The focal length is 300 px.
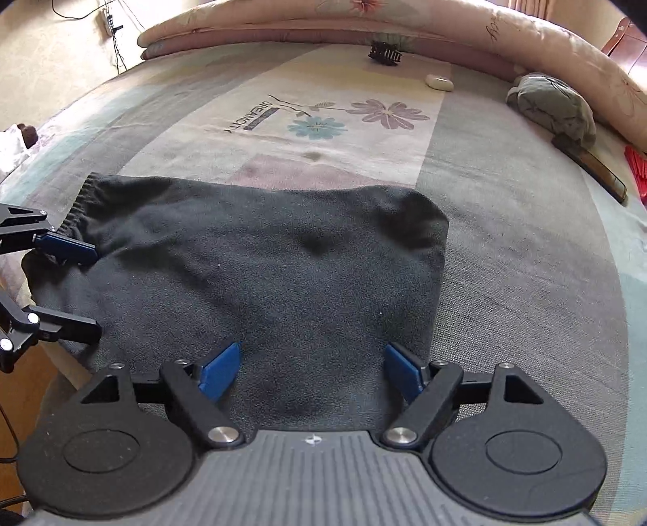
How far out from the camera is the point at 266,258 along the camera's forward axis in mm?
189

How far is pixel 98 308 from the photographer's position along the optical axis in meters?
0.170

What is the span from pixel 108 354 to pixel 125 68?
199.8 centimetres

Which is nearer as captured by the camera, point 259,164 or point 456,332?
point 456,332

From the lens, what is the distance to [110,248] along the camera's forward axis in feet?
0.677

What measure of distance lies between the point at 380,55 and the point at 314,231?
0.577 metres

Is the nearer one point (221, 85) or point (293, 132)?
point (293, 132)

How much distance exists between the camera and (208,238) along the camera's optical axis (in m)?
0.198

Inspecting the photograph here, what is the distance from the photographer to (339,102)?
1.272 ft

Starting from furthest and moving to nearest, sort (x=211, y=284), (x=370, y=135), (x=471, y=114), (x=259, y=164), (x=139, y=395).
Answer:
(x=471, y=114) → (x=370, y=135) → (x=259, y=164) → (x=211, y=284) → (x=139, y=395)

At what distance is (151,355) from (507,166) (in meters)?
0.392

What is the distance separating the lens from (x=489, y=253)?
0.689 ft

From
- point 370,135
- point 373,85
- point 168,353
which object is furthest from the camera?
point 373,85

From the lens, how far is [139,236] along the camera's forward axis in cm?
20.6

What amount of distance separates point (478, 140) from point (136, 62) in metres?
2.003

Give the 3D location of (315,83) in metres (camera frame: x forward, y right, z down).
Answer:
(0.442, 0.002, -0.335)

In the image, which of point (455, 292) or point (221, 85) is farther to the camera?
point (221, 85)

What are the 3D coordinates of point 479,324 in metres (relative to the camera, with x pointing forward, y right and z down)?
(0.177, 0.110, 0.030)

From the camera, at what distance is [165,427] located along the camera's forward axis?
0.181 feet

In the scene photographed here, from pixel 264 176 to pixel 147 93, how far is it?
0.532 m

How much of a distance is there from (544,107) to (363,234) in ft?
1.572

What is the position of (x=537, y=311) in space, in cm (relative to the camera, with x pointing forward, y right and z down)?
(17.8, 16.6, 2.5)

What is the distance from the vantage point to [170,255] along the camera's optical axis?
7.56 inches
